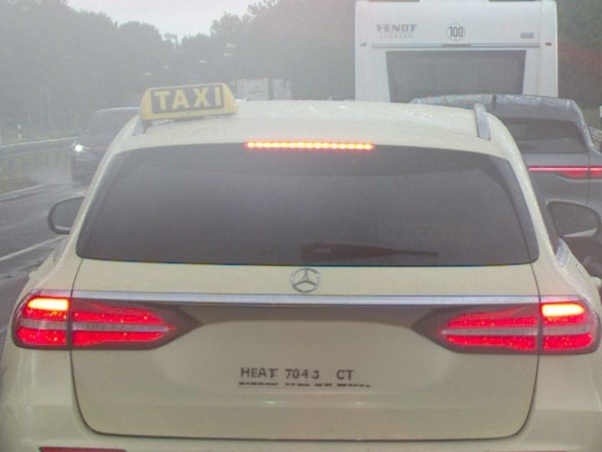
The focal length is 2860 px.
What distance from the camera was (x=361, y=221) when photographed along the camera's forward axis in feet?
25.2

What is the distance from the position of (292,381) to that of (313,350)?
0.10 meters

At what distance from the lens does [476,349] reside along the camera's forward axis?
763 cm

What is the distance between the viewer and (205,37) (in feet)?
26.0

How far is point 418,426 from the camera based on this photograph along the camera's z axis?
7600 mm

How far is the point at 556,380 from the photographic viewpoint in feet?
25.2

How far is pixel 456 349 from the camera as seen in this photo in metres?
7.62

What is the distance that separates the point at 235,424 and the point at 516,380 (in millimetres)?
759

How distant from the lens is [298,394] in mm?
7624

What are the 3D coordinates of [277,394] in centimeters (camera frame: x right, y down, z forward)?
(-6, 44, 763)

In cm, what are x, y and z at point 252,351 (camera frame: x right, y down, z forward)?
(-13, 33, 763)

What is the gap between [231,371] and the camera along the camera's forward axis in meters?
7.65

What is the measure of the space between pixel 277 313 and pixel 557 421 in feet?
2.63

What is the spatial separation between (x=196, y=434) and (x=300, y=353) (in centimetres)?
34

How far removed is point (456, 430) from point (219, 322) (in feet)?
2.27

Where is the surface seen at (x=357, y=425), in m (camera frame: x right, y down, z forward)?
(0.15, 0.53, 7.61)

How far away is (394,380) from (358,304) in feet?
0.74

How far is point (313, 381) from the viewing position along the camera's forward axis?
25.0 feet
